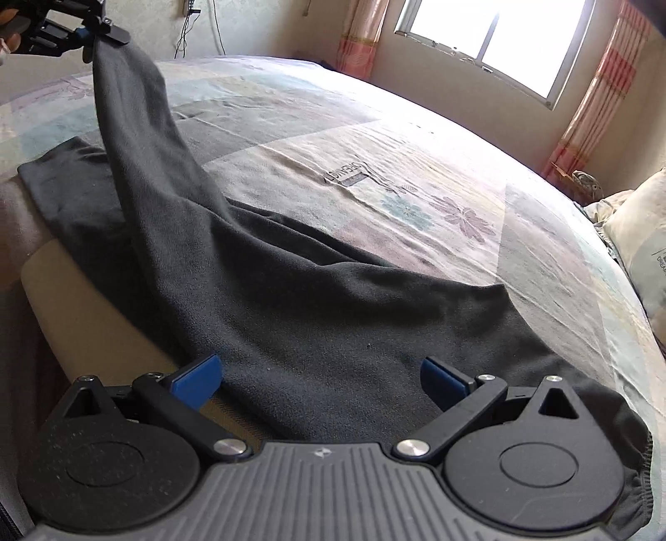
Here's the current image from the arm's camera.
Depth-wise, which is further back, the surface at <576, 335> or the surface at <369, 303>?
surface at <576, 335>
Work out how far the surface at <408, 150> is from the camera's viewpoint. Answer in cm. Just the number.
56.2
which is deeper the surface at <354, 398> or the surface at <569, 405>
surface at <354, 398>
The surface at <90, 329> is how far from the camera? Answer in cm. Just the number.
15.9
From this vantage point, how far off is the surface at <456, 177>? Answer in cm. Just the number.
54.6
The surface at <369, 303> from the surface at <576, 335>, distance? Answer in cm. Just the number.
31.5
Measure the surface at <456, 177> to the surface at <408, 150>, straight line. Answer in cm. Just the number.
10.9
